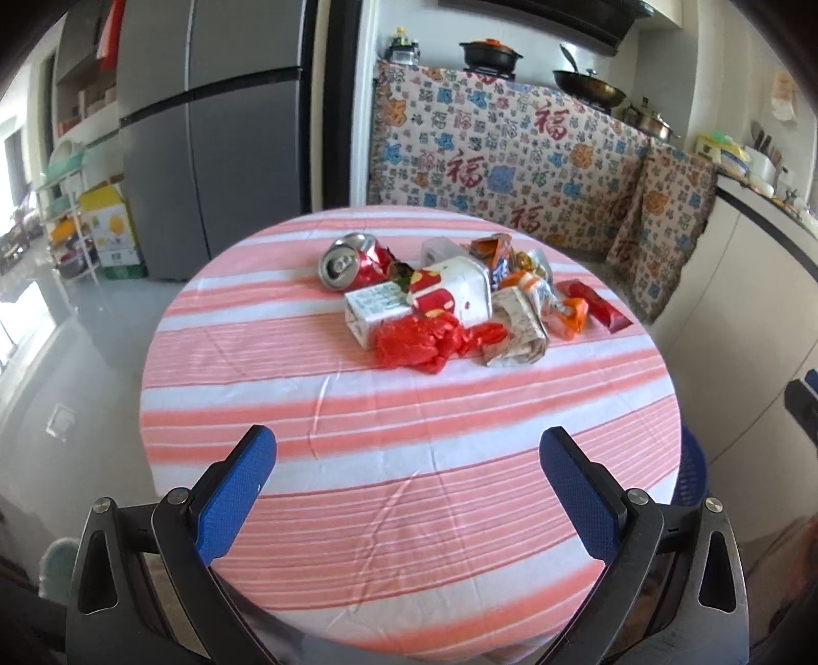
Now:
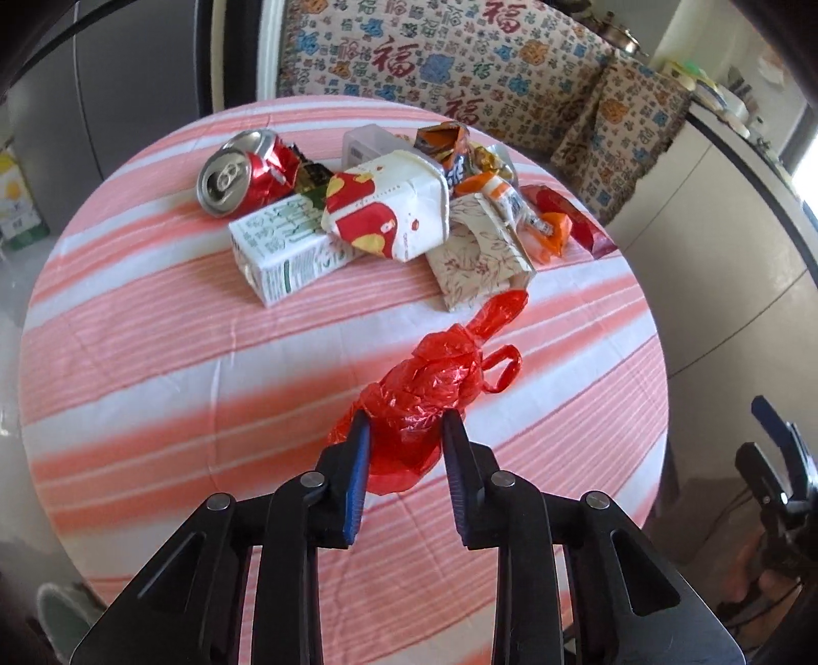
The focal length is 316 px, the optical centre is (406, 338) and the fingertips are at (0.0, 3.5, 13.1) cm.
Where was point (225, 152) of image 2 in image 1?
[339, 246]
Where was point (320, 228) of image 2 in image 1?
[405, 303]
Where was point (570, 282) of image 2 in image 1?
[590, 353]
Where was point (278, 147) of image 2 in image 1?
[377, 248]
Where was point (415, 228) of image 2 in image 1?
[467, 307]
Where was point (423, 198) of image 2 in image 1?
[472, 287]
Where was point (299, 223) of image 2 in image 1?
[392, 299]
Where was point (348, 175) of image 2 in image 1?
[424, 271]
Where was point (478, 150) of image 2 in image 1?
[519, 254]
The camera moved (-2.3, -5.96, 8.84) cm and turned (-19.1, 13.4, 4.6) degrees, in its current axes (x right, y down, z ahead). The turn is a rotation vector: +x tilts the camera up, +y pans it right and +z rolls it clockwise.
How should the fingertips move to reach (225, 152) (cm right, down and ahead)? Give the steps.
Match in image 1: (339, 246)
Lens distortion: too large to triangulate
Depth by eye: about 18.2 cm
Right of the camera: about -13.8 cm
Down from the camera: about -14.3 cm
Offset = (right, down, depth) - fingertips = (-13.8, -14.3, 18.2) - (0.0, 3.5, 13.1) = (-13.8, -17.8, 5.1) cm
Would the fingertips close on that exact spot? no
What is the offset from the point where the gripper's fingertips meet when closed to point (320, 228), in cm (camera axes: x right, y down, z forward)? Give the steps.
Match in image 1: (405, 303)
Lens distortion: too large to triangulate
Depth by eye: about 17.3 cm
Right of the camera: about -5.0 cm
Down from the camera: about -6.4 cm
Offset = (right, down, depth) - fingertips = (-5.0, -6.4, 17.3) - (0.0, 3.5, 13.1) = (-5.0, -9.9, 4.2) cm
Would the fingertips close on that exact spot? no
